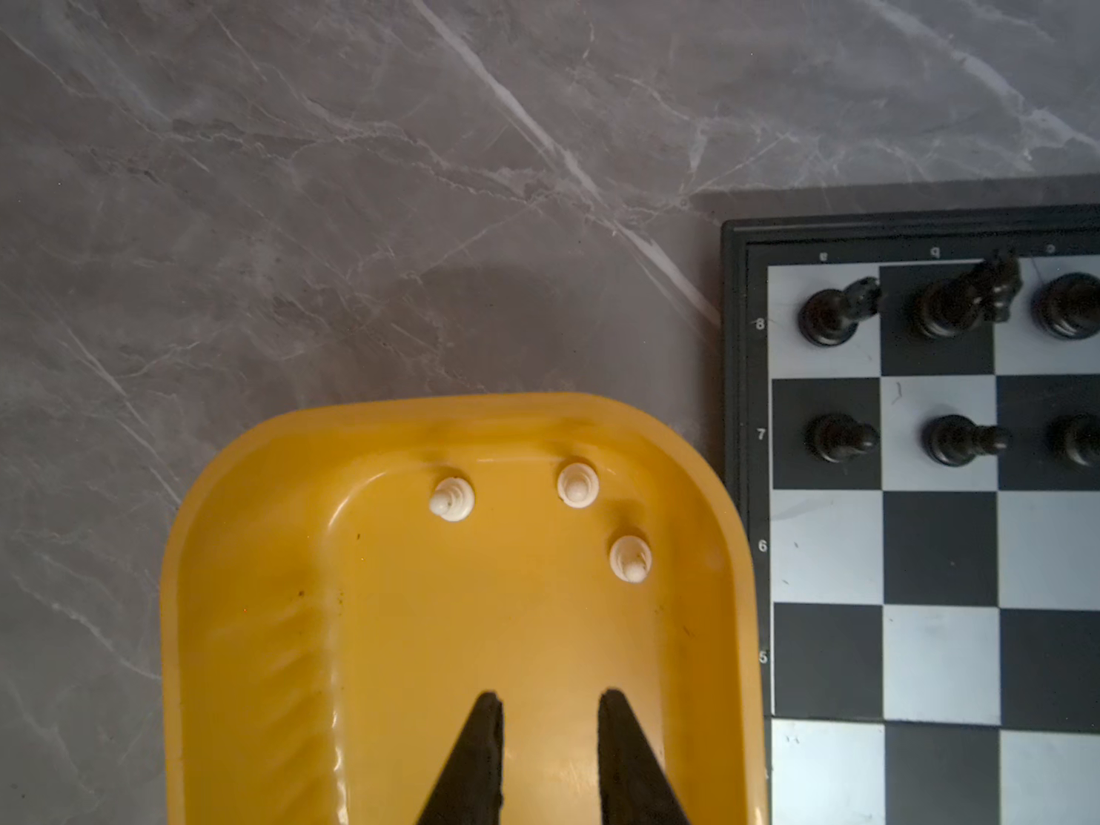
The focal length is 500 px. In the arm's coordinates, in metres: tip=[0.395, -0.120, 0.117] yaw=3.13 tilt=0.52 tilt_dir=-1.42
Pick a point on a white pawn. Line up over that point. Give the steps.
White pawn: at (452, 502)
Spot straight below the gripper: (570, 591)
Error right in the image ≈ -0.043 m
Error up in the image ≈ 0.032 m
Image right, in the arm's axes = (cos(yaw), sin(yaw)) = (cos(3.13), sin(3.13)) = (-1.000, 0.012)
Image up, in the arm's axes = (-sin(yaw), cos(yaw)) = (-0.012, -1.000)
Move = error right · image right + error up · image up = -0.043 · (-1.000, 0.012) + 0.032 · (-0.012, -1.000) = (0.043, -0.033) m
Goal = tip + move = (0.395, -0.120) + (0.043, -0.033) = (0.438, -0.153) m
Distance to move = √(0.043² + (-0.033)²) = 0.054 m
Lined up already (within 0.02 m)? 0.054 ≥ 0.02, so no
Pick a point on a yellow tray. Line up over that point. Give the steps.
Yellow tray: at (348, 613)
Spot straight below the gripper: (570, 591)
Error right in the image ≈ -0.089 m
Error up in the image ≈ -0.010 m
Image right, in the arm's axes = (cos(yaw), sin(yaw)) = (cos(3.13), sin(3.13)) = (-1.000, 0.012)
Image up, in the arm's axes = (-sin(yaw), cos(yaw)) = (-0.012, -1.000)
Move = error right · image right + error up · image up = -0.089 · (-1.000, 0.012) + (-0.010) · (-0.012, -1.000) = (0.089, 0.009) m
Goal = tip + move = (0.395, -0.120) + (0.089, 0.009) = (0.484, -0.111) m
Distance to move = √(0.089² + 0.009²) = 0.089 m
Lined up already (within 0.02 m)? 0.089 ≥ 0.02, so no
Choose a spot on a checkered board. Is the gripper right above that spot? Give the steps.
Checkered board: at (1021, 619)
Spot straight below the gripper: (570, 591)
Error right in the image ≈ 0.147 m
Error up in the image ≈ -0.001 m
Image right, in the arm's axes = (cos(yaw), sin(yaw)) = (cos(3.13), sin(3.13)) = (-1.000, 0.012)
Image up, in the arm's axes = (-sin(yaw), cos(yaw)) = (-0.012, -1.000)
Move = error right · image right + error up · image up = 0.147 · (-1.000, 0.012) + (-0.001) · (-0.012, -1.000) = (-0.147, 0.003) m
Goal = tip + move = (0.395, -0.120) + (-0.147, 0.003) = (0.248, -0.117) m
Distance to move = √((-0.147)² + 0.003²) = 0.147 m
Lined up (within 0.02 m)? 0.147 ≥ 0.02, so no
